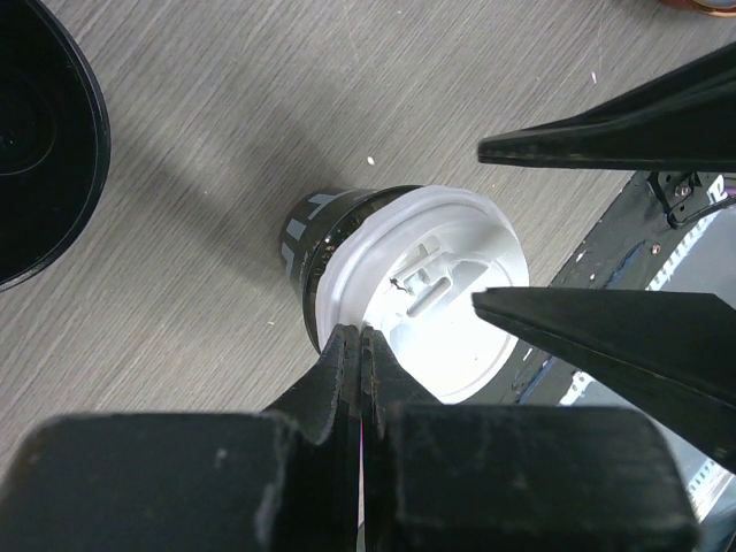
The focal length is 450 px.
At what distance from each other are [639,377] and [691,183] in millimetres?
375

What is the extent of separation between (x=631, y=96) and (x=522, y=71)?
195mm

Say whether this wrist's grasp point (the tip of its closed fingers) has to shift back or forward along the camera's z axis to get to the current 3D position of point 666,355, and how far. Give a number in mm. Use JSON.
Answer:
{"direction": "back", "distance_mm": 39}

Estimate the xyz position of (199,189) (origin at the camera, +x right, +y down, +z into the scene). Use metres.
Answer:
(-0.088, -0.046, 0.234)

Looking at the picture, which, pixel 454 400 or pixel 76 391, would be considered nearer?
pixel 454 400

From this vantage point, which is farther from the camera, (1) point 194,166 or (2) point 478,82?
(2) point 478,82

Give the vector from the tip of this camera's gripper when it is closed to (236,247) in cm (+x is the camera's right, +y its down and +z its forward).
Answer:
(-7.1, -3.5, 10.2)

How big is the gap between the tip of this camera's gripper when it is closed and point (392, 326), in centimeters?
1.7

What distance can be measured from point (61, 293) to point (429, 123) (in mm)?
224

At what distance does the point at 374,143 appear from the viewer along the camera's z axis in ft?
0.88

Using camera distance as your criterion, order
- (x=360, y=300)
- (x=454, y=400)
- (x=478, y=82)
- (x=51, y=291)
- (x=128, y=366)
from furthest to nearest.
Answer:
1. (x=478, y=82)
2. (x=128, y=366)
3. (x=51, y=291)
4. (x=454, y=400)
5. (x=360, y=300)

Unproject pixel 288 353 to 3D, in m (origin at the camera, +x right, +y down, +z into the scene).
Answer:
(-0.051, 0.048, 0.286)

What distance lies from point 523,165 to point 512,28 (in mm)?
212

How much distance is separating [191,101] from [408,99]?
0.12 metres

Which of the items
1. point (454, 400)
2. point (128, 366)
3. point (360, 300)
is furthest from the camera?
point (128, 366)

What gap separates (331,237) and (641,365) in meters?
0.11

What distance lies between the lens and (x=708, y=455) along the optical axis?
0.10 m

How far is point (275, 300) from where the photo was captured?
10.67 inches

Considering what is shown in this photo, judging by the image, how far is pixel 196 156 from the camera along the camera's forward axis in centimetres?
22.8

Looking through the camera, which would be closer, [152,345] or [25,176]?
[25,176]

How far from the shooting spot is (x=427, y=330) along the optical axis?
0.17m

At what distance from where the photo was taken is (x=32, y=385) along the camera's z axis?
0.23m

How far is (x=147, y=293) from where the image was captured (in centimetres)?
23.9

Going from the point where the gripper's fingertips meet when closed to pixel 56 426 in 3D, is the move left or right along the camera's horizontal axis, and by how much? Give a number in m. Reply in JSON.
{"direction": "left", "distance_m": 0.020}

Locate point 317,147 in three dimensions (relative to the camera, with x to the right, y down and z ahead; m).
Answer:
(-0.029, -0.073, 0.254)

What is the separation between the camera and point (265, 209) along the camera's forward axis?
0.25 meters

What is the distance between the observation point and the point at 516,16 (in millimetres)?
283
